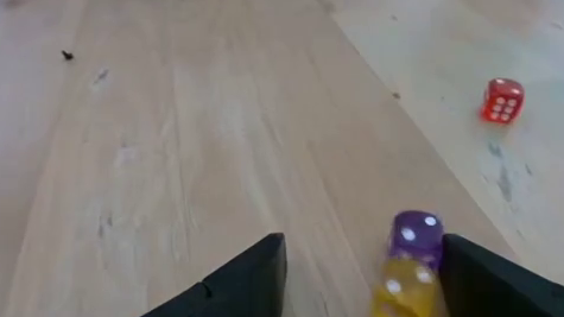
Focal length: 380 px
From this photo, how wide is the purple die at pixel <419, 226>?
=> 1.4 centimeters
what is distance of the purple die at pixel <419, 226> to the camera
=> 10.4 centimeters
